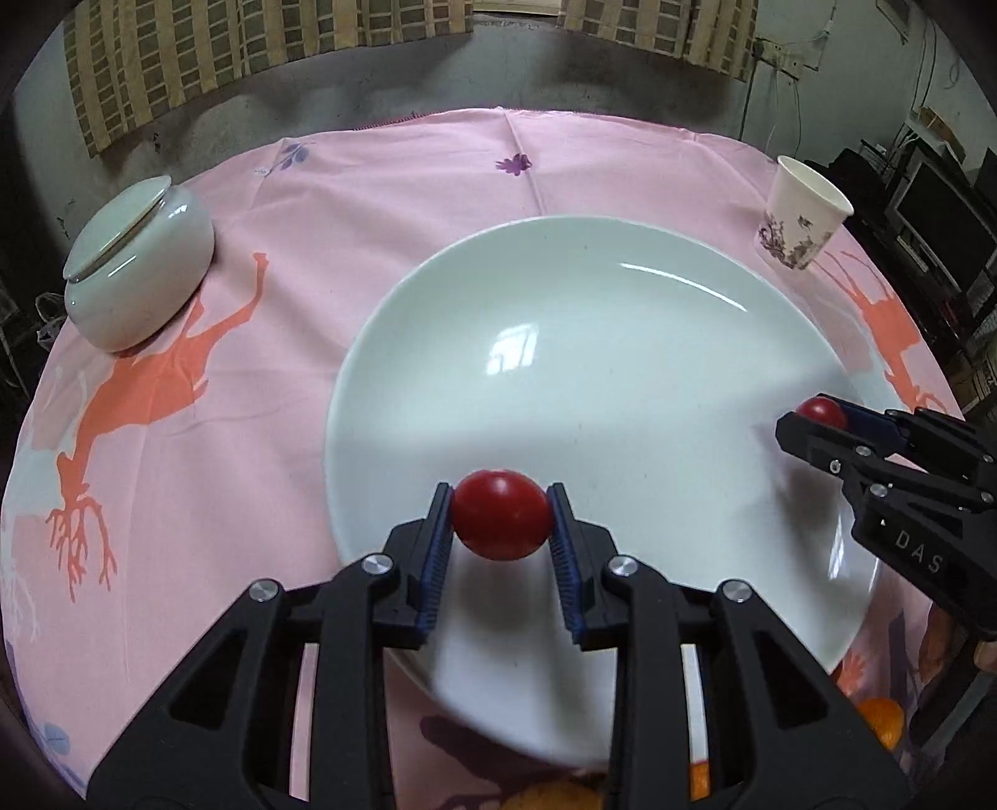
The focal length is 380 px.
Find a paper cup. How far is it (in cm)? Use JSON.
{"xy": [787, 232], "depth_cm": 21.0}
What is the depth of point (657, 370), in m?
0.18
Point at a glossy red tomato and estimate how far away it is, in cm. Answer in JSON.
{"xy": [500, 513], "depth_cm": 9.9}
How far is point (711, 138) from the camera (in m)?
0.36
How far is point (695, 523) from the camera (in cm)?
13.8
